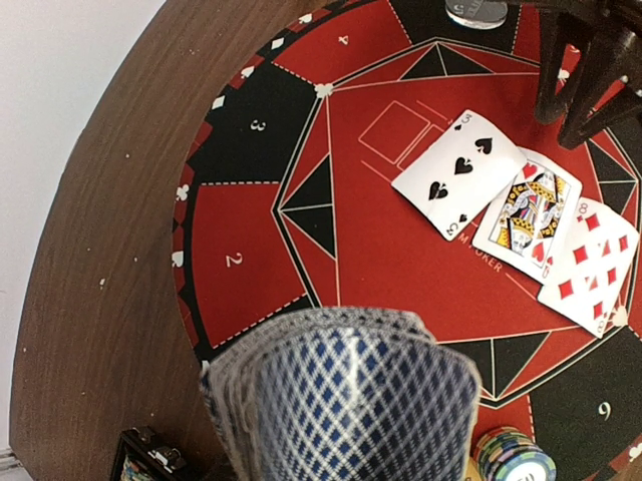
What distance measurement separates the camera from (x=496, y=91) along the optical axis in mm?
226

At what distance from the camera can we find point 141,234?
28.5 cm

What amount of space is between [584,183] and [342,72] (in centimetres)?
21.5

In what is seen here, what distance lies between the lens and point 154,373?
254mm

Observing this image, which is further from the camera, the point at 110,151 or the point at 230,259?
the point at 110,151

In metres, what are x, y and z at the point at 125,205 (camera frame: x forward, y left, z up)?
(0.298, 0.208, 0.045)

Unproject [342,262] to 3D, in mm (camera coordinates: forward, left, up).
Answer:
(231, -8, -8)

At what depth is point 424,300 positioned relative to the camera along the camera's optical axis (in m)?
0.213

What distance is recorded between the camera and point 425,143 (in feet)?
0.763

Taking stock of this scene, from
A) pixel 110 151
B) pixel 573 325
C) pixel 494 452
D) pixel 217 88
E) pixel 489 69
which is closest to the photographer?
pixel 494 452

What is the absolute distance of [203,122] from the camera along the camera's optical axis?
0.289 metres

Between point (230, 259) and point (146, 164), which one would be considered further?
point (146, 164)

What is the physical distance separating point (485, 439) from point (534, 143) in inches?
8.27

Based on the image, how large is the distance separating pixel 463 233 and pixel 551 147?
0.100m

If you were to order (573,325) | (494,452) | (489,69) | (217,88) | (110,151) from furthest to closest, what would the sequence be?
(110,151), (217,88), (489,69), (573,325), (494,452)

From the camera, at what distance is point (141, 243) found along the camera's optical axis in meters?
0.282

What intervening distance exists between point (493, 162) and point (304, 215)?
140 mm

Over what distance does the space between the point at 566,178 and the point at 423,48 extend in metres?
0.160

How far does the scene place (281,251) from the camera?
24.3 cm

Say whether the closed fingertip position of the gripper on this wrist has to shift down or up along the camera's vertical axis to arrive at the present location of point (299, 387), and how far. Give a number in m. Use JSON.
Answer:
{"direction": "up", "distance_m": 0.028}

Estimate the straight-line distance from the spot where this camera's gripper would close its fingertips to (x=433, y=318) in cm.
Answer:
13.3

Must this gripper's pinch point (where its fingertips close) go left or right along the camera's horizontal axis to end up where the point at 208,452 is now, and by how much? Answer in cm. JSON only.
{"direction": "left", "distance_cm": 10.1}

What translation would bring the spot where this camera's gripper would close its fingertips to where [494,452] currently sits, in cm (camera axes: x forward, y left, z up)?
(6.6, -9.6, -6.8)

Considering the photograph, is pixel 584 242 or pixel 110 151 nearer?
pixel 584 242

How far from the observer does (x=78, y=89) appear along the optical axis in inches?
13.02

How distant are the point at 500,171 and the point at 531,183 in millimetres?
24

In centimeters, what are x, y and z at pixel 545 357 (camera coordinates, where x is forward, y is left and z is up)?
(18.5, -14.2, -7.1)
